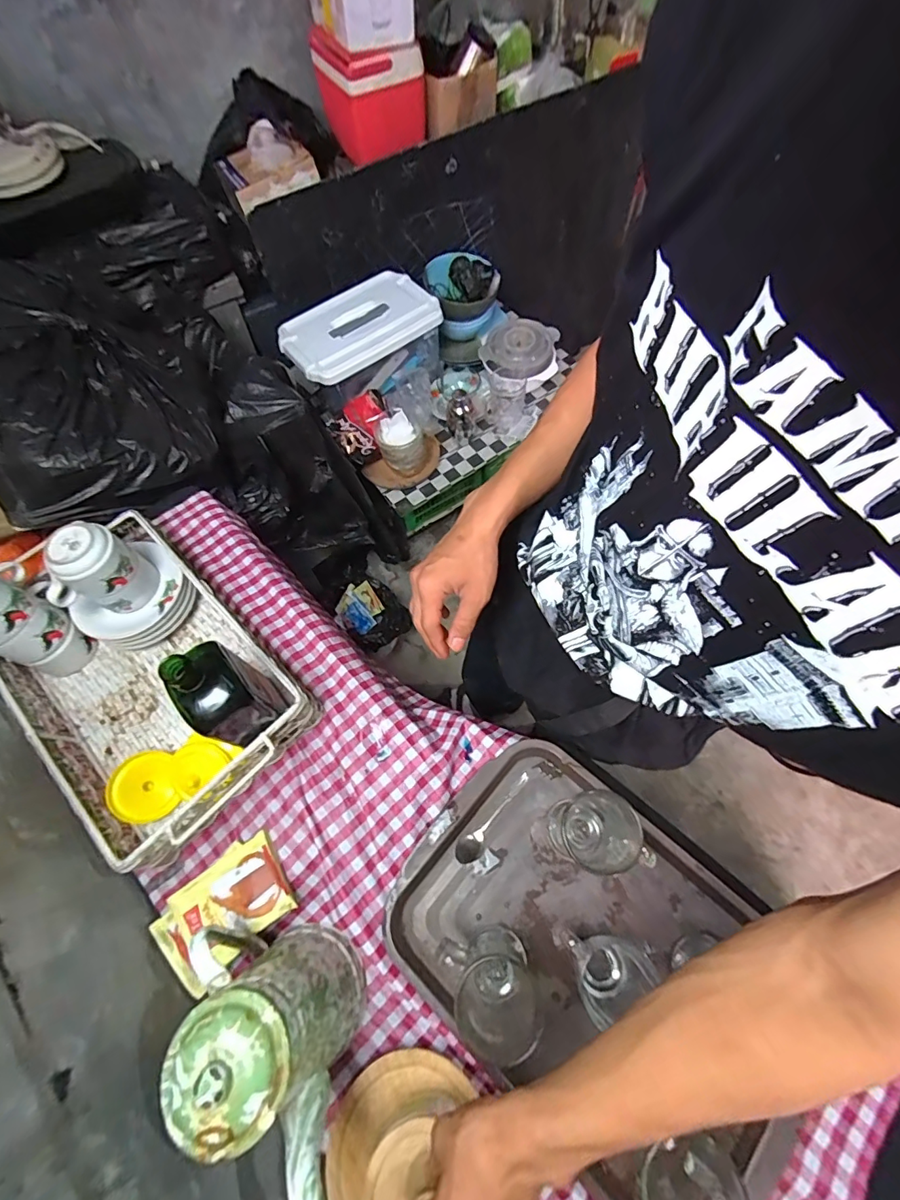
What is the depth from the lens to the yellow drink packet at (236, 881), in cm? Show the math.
Edge pixels: (162, 919), (270, 838)
Physical span across the view ≈ 15.0 cm
Span in pixels = √((270 - 162)² + (919 - 838)²) = 135 px
Focal length ≈ 480 px
Depth = focal length × physical span / span in pixels = 480 × 15.0 / 135 = 53.3 cm
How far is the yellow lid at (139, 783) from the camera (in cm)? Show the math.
Edge pixels: (104, 796), (182, 797)
Physical span across the view ≈ 9.4 cm
Span in pixels = √((182 - 104)² + (797 - 796)²) = 78 px
Depth = focal length × physical span / span in pixels = 480 × 9.4 / 78 = 57.8 cm
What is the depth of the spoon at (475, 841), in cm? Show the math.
Edge pixels: (524, 772), (487, 871)
Physical span across the view ≈ 13.1 cm
Span in pixels = √((524 - 487)² + (871 - 772)²) = 106 px
Depth = focal length × physical span / span in pixels = 480 × 13.1 / 106 = 59.3 cm
